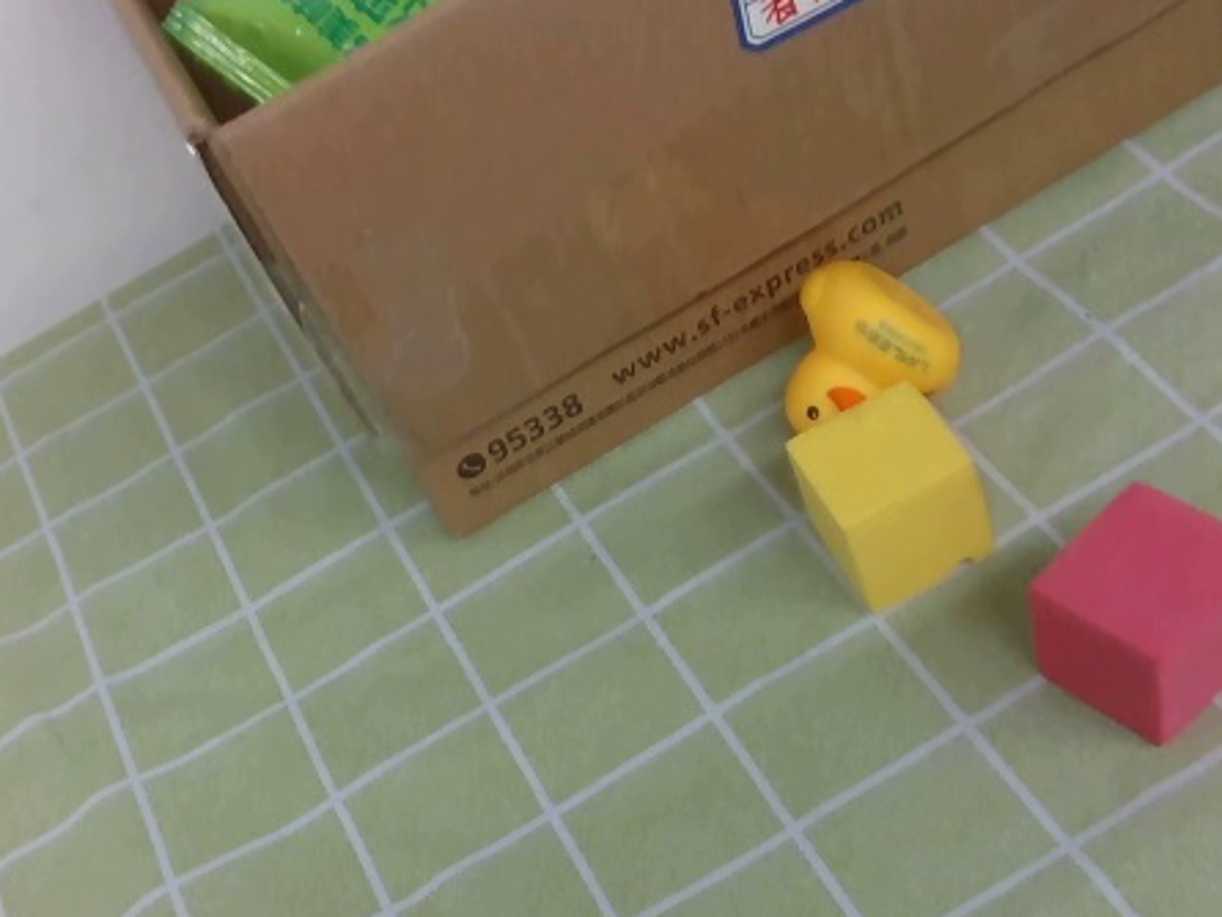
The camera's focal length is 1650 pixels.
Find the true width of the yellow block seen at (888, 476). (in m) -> About 0.04m.
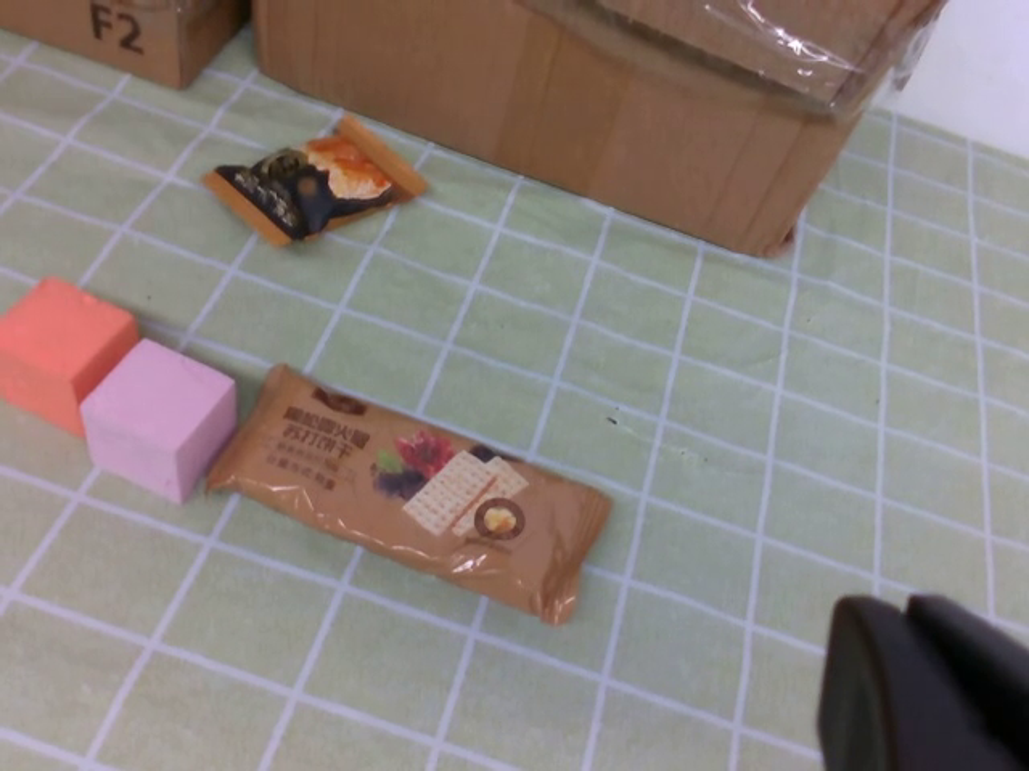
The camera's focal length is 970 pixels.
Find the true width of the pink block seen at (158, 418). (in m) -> About 0.05m.
